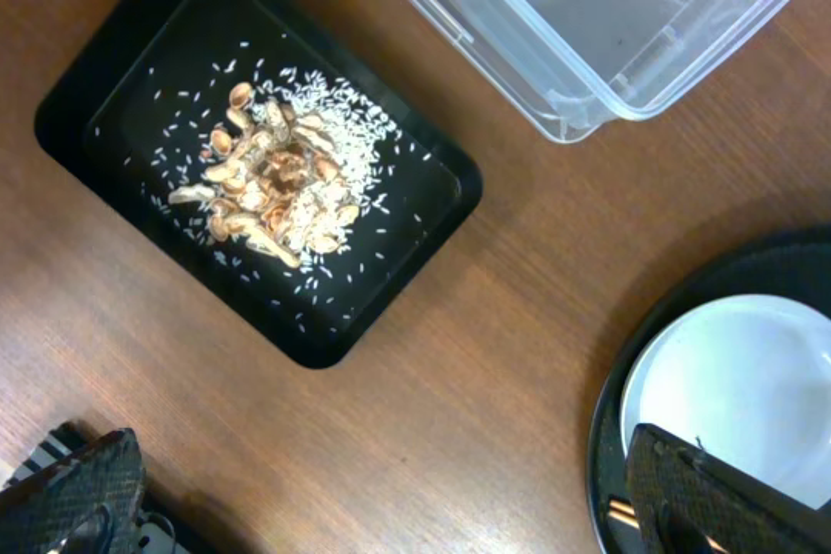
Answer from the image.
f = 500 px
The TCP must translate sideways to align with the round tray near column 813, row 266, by 32.3 centimeters to the right.
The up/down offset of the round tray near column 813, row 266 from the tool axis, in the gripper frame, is 8.6 centimeters down.
